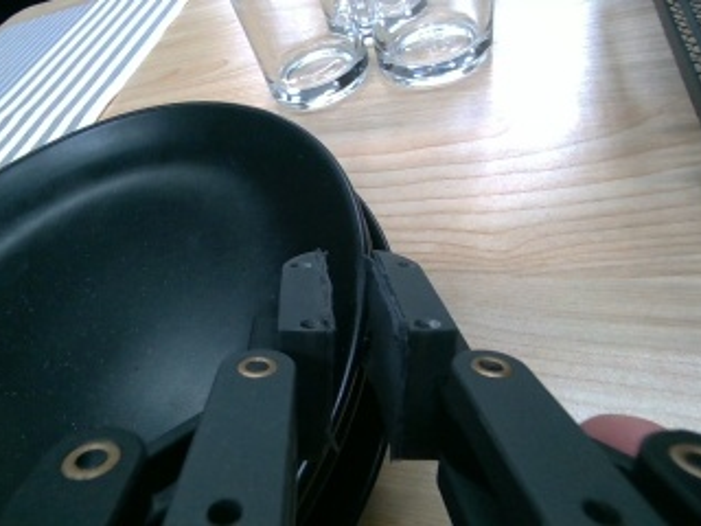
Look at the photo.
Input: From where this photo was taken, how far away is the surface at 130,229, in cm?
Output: 19.4 centimeters
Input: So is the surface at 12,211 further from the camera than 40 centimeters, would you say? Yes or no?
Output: no
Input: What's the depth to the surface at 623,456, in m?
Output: 0.066 meters
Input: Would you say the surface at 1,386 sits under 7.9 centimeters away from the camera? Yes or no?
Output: no
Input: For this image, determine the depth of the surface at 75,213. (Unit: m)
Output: 0.204 meters
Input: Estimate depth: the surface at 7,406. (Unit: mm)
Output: 154 millimeters
